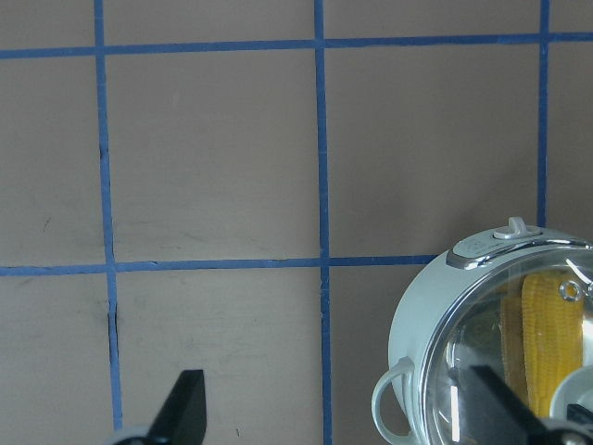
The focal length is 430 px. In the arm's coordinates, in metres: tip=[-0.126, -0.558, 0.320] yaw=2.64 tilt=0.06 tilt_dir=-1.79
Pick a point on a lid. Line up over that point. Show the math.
Lid: at (522, 322)
Where the gripper would land: (315, 262)
Offset right in the picture ≈ 0.196 m
Offset up in the picture ≈ -0.050 m
Picture right, in the arm's axes = (cos(yaw), sin(yaw)) = (cos(2.64), sin(2.64)) = (-0.877, 0.481)
Picture up, in the arm's axes = (-sin(yaw), cos(yaw)) = (-0.481, -0.877)
Move = offset right × picture right + offset up × picture up = 0.196 × (-0.877, 0.481) + (-0.050) × (-0.481, -0.877) = (-0.148, 0.138) m
Target = tip + move = (-0.126, -0.558) + (-0.148, 0.138) = (-0.274, -0.420) m
Length of the move = √((-0.148)² + 0.138²) = 0.202 m
Lined up before the move (within 0.02 m)? 0.202 ≥ 0.02, so no
